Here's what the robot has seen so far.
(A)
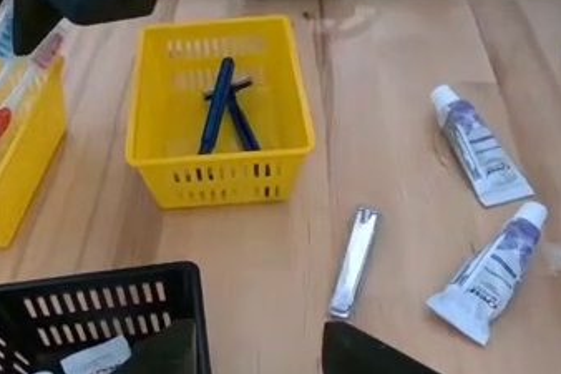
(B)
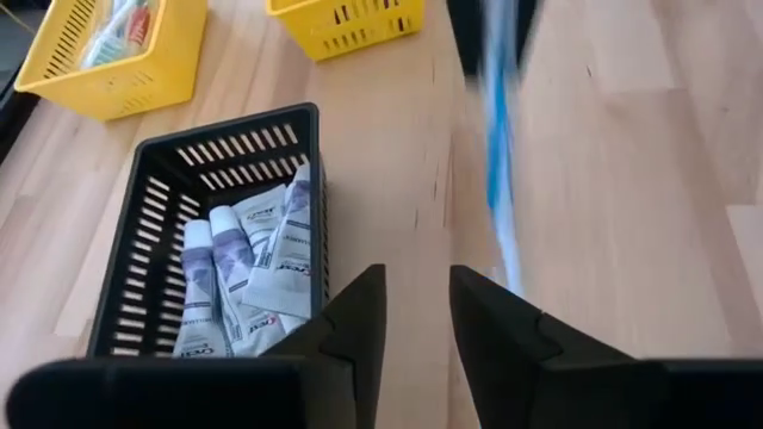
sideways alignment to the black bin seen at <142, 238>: 5.6 inches left.
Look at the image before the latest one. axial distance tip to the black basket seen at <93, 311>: 6.4 inches.
